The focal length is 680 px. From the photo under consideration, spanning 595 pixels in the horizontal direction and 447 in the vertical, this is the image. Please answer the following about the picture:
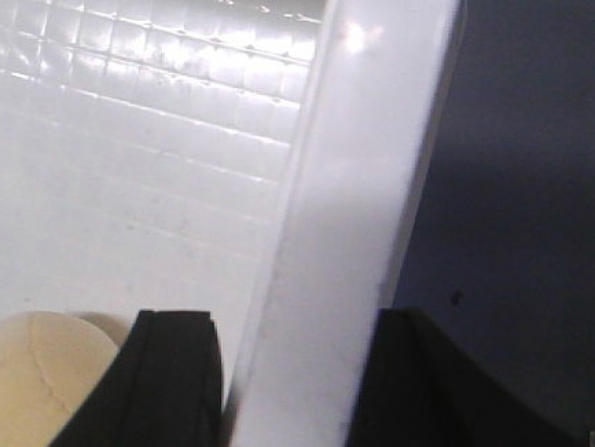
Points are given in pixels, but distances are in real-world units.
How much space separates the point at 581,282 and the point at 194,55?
0.870 m

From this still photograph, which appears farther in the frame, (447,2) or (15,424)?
(15,424)

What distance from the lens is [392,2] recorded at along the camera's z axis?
94mm

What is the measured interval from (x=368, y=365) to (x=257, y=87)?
0.753ft

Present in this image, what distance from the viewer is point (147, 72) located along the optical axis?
32.2 centimetres

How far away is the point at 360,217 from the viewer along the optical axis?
3.71 inches

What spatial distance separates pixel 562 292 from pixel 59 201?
860mm

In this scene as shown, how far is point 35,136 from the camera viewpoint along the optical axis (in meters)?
0.336

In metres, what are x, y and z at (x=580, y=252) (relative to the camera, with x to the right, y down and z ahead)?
(0.416, 0.041, 1.026)

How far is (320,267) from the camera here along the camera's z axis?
0.309 ft

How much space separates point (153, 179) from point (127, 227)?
2.7cm

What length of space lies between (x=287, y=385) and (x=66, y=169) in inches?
10.62

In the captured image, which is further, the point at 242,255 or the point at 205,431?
the point at 242,255

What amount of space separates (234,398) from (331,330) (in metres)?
0.016

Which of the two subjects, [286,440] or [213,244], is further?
[213,244]

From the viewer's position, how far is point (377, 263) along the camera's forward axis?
0.307ft

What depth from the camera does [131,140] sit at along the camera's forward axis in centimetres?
32.7

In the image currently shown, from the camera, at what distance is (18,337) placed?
277mm

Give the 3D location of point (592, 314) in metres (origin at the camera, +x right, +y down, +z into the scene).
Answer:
(0.438, 0.133, 1.043)

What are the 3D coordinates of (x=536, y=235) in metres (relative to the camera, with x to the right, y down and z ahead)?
(0.347, 0.017, 1.008)

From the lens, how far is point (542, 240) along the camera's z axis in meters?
1.008
